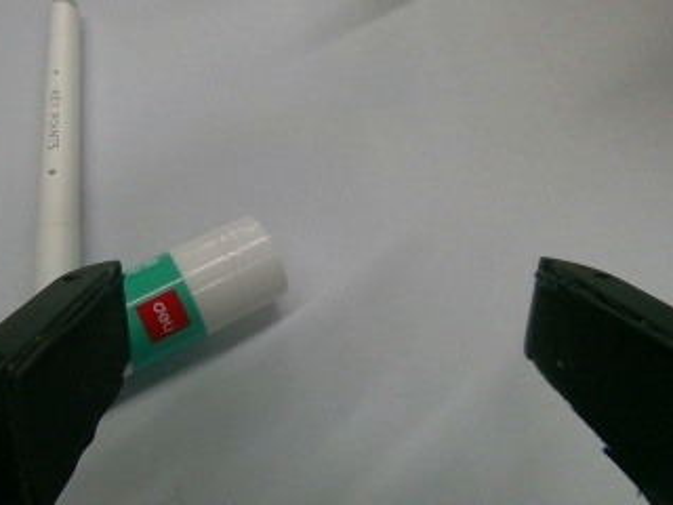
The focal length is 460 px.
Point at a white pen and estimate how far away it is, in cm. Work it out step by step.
Pixel: (59, 127)
Edges: (43, 146), (80, 146)
Span in the image = 80 - 43 = 37 px
Actual span: about 1.2 cm
Depth = focal length * actual span / span in the image = 460 * 1.2 / 37 = 14.9 cm
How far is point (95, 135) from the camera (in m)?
0.171
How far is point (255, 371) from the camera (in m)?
0.131
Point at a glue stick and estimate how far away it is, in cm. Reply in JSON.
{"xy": [202, 291], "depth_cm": 11.6}
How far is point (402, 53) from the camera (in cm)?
20.3
